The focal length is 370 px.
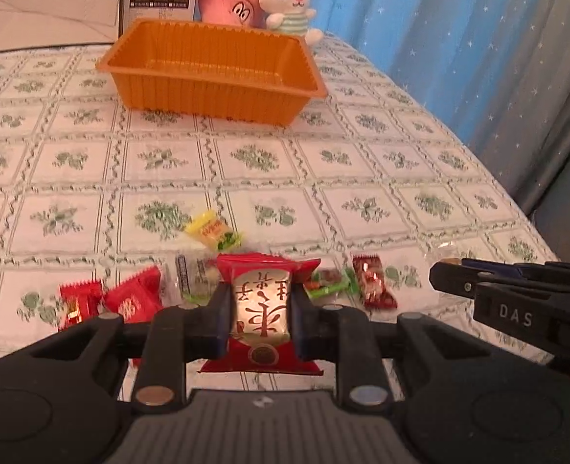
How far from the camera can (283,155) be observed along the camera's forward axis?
16.33 inches

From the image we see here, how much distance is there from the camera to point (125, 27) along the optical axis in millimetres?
544

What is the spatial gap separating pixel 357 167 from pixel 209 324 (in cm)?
36.6

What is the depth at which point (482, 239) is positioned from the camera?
15.46 inches

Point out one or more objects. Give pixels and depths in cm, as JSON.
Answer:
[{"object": "red packet", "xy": [261, 324], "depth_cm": 11.8}, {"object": "worktop", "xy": [321, 167], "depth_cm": 41.5}]

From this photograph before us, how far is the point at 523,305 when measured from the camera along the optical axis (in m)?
0.136

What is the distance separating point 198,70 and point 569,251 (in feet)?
4.490

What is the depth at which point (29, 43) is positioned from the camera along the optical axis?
0.474 m

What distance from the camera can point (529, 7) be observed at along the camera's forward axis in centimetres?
78.6

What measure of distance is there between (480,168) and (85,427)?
1.930 ft

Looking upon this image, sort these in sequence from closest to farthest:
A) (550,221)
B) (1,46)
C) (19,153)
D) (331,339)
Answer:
1. (331,339)
2. (19,153)
3. (1,46)
4. (550,221)

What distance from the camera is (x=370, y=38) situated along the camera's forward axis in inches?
35.96

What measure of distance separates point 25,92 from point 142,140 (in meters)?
0.219

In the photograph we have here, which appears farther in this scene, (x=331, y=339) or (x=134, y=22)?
(x=134, y=22)

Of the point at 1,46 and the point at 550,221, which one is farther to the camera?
the point at 550,221

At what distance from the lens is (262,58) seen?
1.763ft

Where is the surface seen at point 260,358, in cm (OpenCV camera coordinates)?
(-0.8, 4.2, 11.6)

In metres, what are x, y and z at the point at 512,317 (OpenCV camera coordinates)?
(0.106, 0.042, 0.144)
